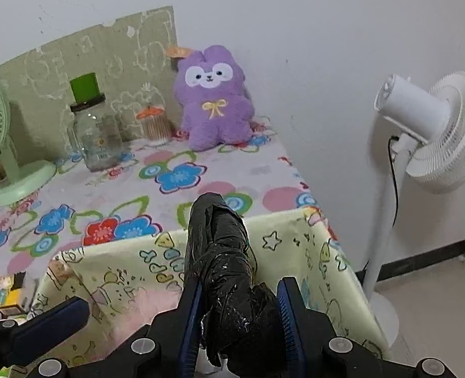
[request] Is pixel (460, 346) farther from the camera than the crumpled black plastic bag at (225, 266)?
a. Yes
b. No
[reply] a
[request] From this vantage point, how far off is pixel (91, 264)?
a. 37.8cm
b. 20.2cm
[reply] b
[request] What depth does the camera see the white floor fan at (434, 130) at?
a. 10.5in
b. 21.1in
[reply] b
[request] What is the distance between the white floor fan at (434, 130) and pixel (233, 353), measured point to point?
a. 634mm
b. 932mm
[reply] a
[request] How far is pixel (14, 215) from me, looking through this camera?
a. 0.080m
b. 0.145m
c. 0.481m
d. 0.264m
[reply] c
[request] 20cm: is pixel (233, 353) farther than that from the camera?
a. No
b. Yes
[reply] a
